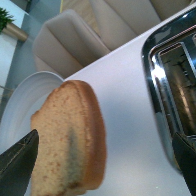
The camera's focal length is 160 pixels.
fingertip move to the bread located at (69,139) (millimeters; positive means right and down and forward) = -27, 31, 30
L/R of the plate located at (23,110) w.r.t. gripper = left
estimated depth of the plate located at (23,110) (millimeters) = 298
